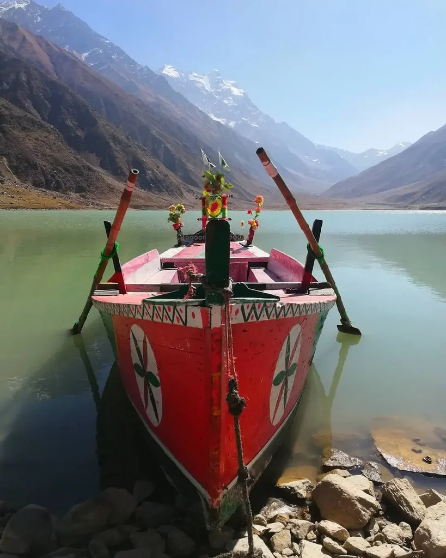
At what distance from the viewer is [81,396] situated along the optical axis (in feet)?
22.9

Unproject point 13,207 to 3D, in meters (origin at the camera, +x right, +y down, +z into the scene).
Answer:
(-32.58, -11.07, 66.31)

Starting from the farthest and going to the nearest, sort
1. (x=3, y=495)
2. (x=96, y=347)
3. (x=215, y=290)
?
1. (x=96, y=347)
2. (x=3, y=495)
3. (x=215, y=290)

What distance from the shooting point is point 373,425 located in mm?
6297

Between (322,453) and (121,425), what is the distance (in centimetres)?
281

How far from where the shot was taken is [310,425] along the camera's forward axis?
6.33m

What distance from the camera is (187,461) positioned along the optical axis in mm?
4336

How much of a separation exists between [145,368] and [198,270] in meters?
4.78

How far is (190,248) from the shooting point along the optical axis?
14.2 metres

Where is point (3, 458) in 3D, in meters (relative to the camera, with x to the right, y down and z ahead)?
(-2.69, 2.19, 5.22)

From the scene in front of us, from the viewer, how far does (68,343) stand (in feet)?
31.2

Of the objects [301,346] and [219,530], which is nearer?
[219,530]

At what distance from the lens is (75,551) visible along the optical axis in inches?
148

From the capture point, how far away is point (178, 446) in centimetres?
446

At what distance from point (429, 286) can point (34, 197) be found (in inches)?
2870

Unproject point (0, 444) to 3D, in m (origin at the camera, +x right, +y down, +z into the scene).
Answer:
(-2.87, 2.14, 5.49)

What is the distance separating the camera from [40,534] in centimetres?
389

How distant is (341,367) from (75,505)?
595 centimetres

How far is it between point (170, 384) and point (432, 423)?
4.31 metres

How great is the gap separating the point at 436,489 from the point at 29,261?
19460 mm

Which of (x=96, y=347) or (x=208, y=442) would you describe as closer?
(x=208, y=442)

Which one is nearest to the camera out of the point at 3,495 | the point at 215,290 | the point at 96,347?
the point at 215,290
